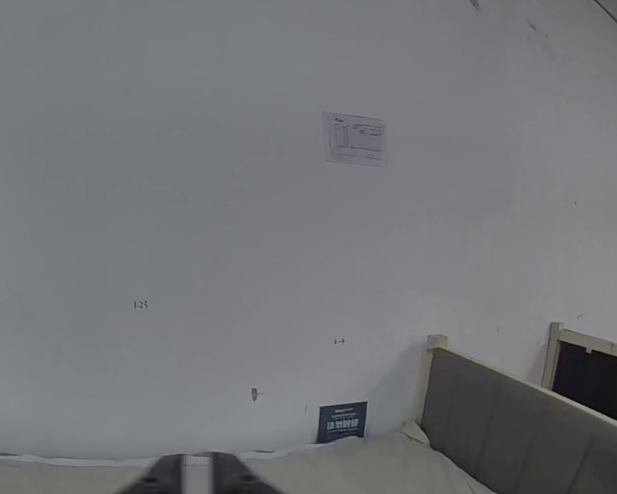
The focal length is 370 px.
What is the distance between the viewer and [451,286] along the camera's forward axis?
1324 mm

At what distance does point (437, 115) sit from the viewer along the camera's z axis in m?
1.315

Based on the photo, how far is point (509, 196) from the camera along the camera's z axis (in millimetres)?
1449

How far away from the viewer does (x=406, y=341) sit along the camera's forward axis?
1.252m

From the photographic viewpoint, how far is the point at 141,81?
94.8 cm

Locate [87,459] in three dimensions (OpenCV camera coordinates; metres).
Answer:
(-0.601, 0.613, 0.794)

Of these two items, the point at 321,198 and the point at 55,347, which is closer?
the point at 55,347

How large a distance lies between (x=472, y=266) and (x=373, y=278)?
45.3 centimetres

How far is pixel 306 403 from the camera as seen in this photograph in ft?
3.678

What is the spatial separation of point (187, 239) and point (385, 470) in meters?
0.866

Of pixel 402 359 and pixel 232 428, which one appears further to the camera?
pixel 402 359

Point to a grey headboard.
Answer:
(579,474)

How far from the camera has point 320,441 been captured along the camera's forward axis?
112.9 centimetres

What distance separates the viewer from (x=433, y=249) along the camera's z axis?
1.291 meters

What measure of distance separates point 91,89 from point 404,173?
1.025m

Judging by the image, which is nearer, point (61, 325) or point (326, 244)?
point (61, 325)

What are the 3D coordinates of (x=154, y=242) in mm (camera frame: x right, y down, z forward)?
(-422, -17, 959)

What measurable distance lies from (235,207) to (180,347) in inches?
17.10
